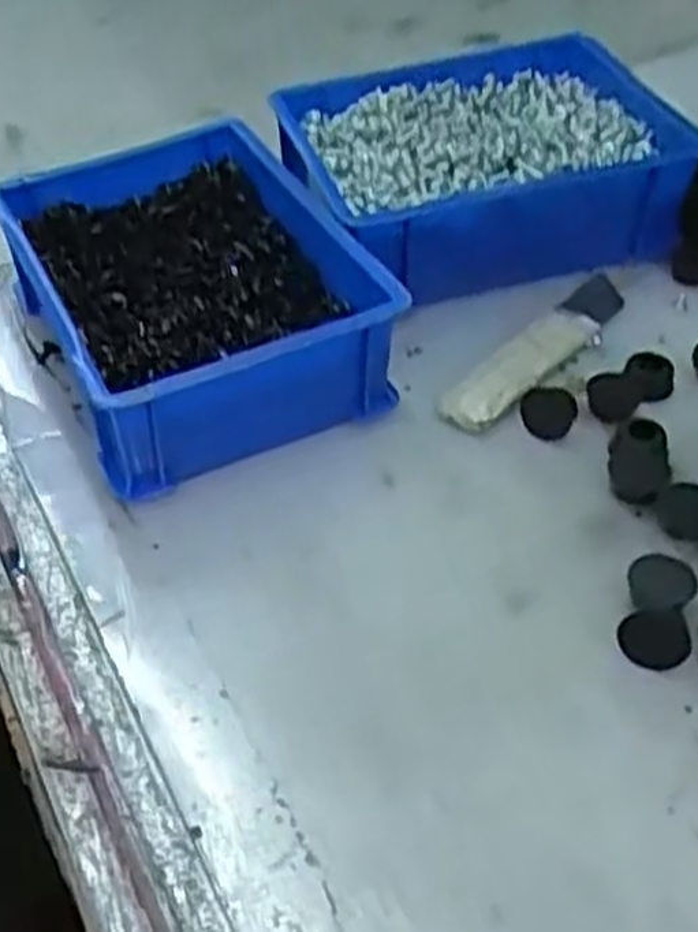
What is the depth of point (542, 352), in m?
0.52
